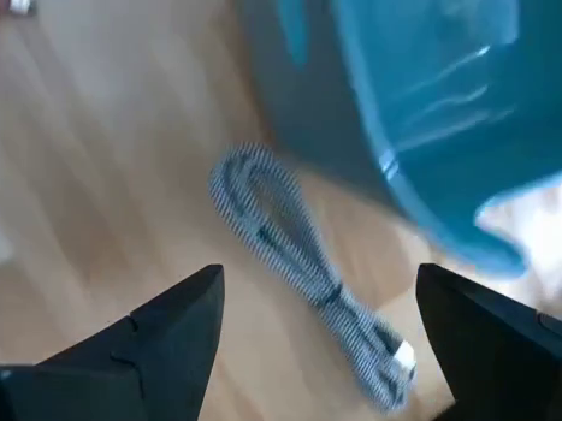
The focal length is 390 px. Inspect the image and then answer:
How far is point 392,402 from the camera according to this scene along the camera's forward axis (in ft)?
0.703

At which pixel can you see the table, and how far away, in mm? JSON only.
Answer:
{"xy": [80, 212], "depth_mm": 170}

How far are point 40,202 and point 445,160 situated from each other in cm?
18.8

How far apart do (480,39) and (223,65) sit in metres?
0.144

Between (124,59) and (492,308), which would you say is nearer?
(492,308)

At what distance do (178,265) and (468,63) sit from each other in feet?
0.617

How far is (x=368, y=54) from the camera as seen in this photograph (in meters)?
0.192

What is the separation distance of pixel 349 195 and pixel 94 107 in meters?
0.130

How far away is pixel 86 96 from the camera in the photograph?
166mm

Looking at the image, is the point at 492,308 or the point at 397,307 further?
the point at 397,307

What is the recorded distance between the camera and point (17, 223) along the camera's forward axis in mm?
163

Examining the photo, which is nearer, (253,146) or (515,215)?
(253,146)

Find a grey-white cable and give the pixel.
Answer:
(307, 278)

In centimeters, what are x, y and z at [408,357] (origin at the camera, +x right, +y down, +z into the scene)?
(7.3, 8.4, 21.8)

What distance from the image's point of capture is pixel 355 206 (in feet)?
0.697

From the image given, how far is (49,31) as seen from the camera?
6.25 inches

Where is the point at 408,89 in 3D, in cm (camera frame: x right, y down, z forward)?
(6.7, -6.4, 20.2)

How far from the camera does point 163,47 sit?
173mm

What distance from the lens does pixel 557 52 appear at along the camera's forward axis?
0.727ft
